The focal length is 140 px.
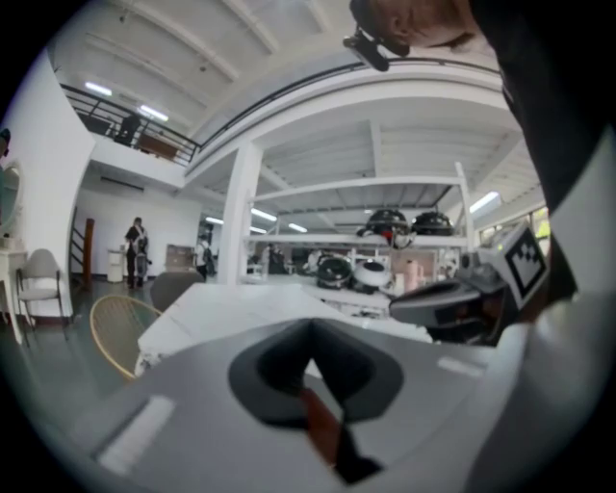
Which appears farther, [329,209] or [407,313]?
[329,209]

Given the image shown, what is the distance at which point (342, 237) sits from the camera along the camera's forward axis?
0.96m

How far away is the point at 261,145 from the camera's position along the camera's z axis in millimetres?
1524

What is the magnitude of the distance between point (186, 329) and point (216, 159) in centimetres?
241.5

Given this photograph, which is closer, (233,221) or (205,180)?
(233,221)

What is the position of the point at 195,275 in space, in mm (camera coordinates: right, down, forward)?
(-747, 194, 805)

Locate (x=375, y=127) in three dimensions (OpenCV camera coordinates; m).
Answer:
(0.702, -1.252, 1.184)

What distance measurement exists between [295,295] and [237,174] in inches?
57.36

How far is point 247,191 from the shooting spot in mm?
1470

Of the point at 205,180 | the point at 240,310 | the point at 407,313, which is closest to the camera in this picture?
the point at 407,313

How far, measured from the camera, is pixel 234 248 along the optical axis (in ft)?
4.54

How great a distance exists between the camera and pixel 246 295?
2.379ft

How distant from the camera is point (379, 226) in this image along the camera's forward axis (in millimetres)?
888

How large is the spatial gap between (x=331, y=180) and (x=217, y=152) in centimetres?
212.7

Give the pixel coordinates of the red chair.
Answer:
[322, 424]

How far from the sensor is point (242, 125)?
1.45 metres

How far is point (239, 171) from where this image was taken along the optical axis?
1.43 m

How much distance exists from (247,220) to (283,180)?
67.52 inches
